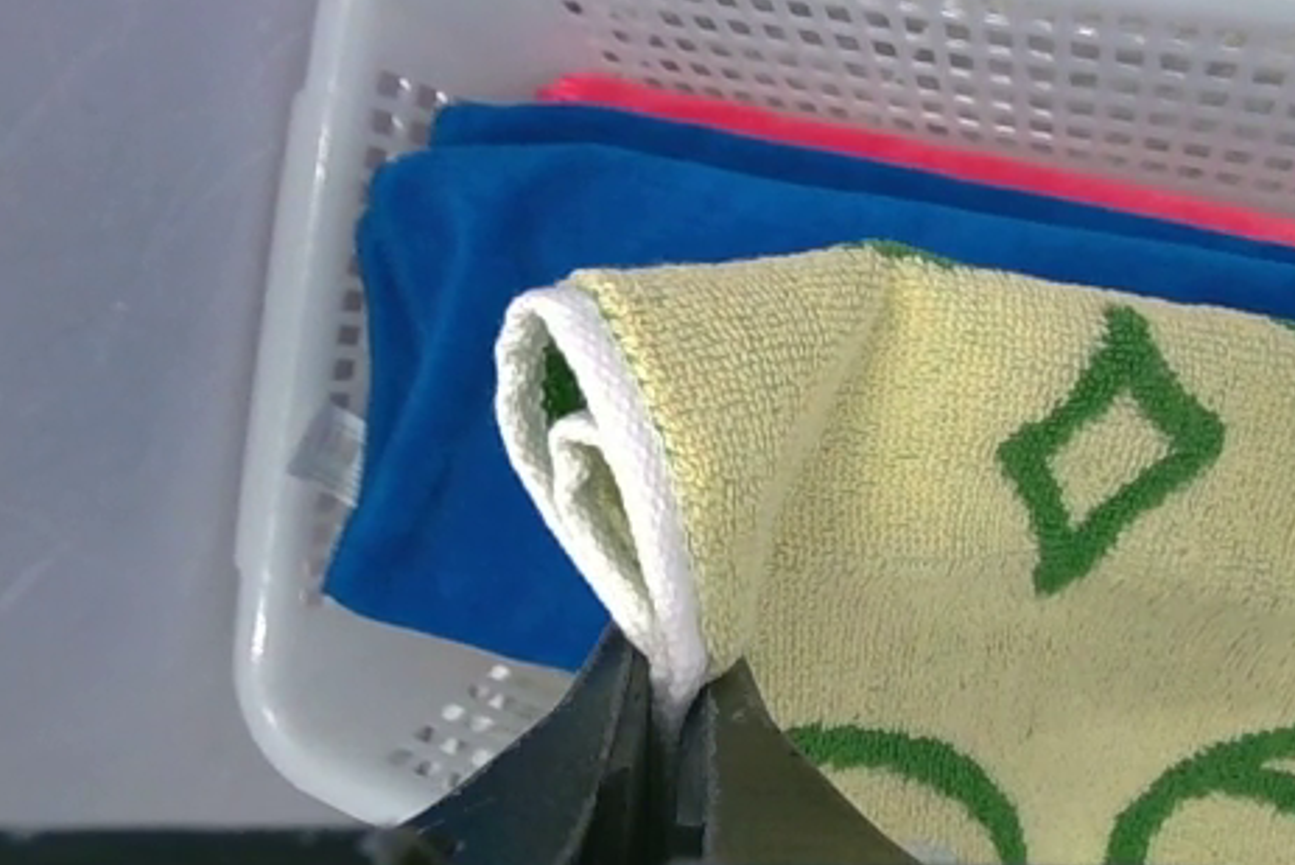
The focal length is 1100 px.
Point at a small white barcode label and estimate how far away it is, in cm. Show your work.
Pixel: (325, 460)
Endpoints: (321, 485), (356, 415)
Span in pixels = √((356 - 321)² + (485 - 415)²) = 78 px
True span ≈ 2.3 cm
Depth = focal length · true span / span in pixels = 1100 · 2.3 / 78 = 32.4 cm
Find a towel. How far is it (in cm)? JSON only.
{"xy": [1109, 580], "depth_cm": 17.2}
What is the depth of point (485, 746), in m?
0.350
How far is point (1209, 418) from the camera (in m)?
0.167
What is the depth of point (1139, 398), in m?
0.165
